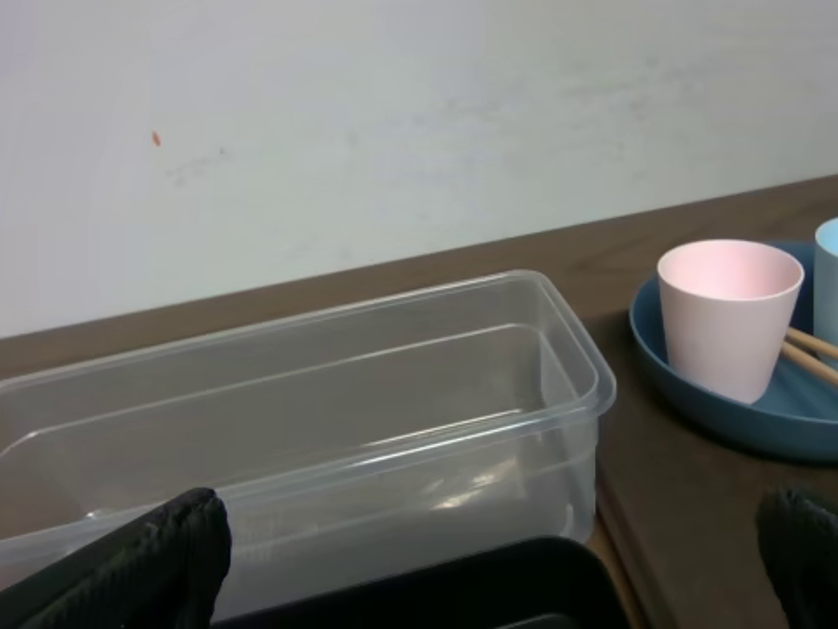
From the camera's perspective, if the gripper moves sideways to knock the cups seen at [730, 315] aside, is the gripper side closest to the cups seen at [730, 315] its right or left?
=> right
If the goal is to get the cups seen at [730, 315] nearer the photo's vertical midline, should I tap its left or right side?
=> right
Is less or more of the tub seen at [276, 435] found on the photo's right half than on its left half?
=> less
